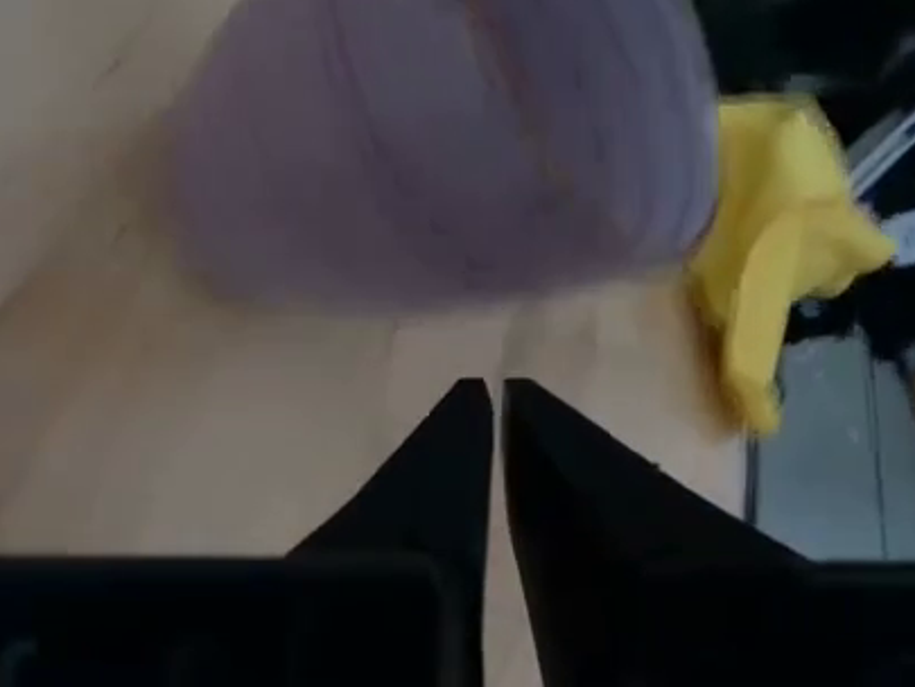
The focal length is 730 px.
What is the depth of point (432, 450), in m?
0.078
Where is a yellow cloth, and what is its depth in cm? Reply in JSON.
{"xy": [794, 242], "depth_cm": 36.9}
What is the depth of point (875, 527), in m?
3.318
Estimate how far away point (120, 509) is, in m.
0.147
